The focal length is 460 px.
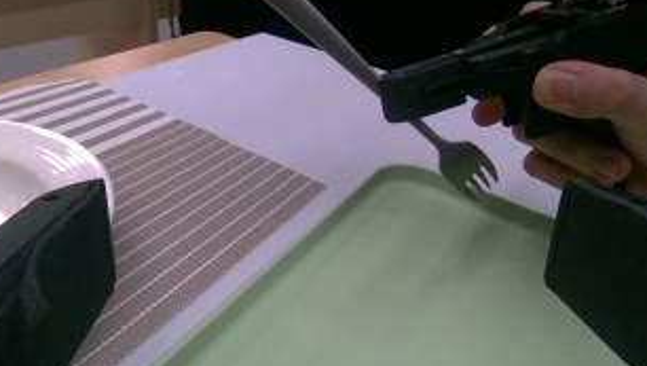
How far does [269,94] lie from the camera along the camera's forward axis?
469 millimetres

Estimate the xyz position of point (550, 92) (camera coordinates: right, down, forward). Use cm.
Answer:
(9.8, -3.9, 20.9)

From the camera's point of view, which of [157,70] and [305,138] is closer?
[305,138]

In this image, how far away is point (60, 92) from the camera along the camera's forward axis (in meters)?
0.406

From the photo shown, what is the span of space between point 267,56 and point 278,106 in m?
0.144

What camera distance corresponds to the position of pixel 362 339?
0.744 ft

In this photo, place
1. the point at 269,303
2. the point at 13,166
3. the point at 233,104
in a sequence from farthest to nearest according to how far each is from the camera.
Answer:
the point at 233,104
the point at 13,166
the point at 269,303

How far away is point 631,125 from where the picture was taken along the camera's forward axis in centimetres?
22.5

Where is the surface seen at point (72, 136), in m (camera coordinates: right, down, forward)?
(-0.197, -0.037, 0.344)

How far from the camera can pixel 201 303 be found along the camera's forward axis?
0.758 ft

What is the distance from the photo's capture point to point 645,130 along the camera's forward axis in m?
0.225

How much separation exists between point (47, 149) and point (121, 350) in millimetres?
141

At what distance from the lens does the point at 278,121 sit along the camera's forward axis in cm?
42.0

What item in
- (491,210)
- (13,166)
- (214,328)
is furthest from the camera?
(491,210)

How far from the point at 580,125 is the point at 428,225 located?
4.20 inches

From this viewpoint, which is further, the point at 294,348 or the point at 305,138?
the point at 305,138

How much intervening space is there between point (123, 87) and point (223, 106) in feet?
0.335

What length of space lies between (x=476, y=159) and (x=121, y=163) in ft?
0.785

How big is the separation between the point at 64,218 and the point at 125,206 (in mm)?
229

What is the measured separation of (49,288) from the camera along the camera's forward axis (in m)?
0.067

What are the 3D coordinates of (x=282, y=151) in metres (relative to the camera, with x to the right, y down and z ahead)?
(-0.035, -0.026, 0.377)

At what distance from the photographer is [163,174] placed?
32.2cm

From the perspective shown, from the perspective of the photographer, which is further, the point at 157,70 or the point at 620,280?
the point at 157,70
